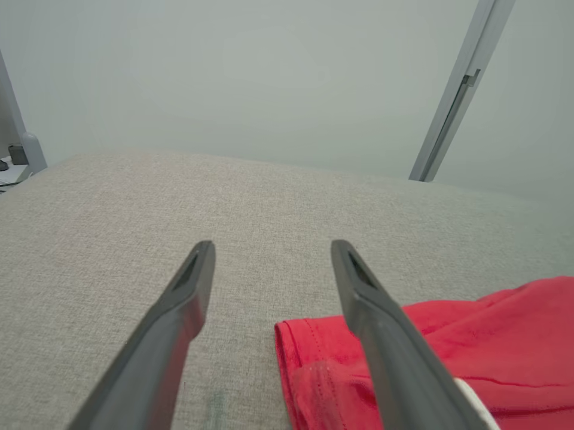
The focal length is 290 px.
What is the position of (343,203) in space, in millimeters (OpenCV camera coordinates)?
(64, -13, 340)

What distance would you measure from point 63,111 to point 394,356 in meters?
0.90

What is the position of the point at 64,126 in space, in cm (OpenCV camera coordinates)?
(-56.2, -22.5, 72.0)

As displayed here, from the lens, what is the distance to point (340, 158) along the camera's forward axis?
0.74 meters

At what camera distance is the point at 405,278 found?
24.2 cm

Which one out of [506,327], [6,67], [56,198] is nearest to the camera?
[506,327]

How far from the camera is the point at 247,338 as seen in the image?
0.18 metres

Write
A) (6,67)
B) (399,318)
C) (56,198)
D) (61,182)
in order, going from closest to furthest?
1. (399,318)
2. (56,198)
3. (61,182)
4. (6,67)

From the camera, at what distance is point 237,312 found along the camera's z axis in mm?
197

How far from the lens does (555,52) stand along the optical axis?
0.60 metres

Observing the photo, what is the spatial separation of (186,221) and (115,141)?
0.60m

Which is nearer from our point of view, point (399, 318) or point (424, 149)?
point (399, 318)

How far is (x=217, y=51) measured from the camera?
0.62m

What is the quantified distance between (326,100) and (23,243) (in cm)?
60.4

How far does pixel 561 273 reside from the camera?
0.901 feet

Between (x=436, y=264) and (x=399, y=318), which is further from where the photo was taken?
(x=436, y=264)

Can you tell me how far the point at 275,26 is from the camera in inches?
23.55

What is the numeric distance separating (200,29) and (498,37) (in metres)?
0.61

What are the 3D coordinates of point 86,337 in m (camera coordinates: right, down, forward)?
(-0.123, 0.075, 0.171)

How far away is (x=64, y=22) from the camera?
0.60 m

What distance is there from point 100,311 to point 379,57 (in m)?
0.66

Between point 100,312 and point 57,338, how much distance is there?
0.086 feet

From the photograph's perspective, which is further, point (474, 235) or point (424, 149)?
point (424, 149)
